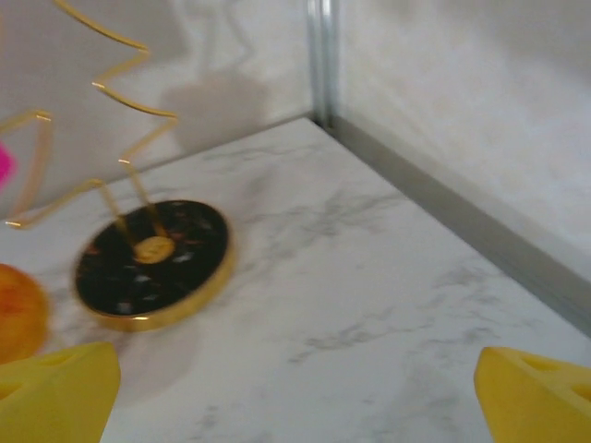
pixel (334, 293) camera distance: 32.1 centimeters
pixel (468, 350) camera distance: 27.3 centimeters
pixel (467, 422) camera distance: 23.7 centimeters
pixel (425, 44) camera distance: 36.0 centimeters
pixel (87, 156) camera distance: 45.9 centimeters
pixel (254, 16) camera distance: 45.4 centimeters
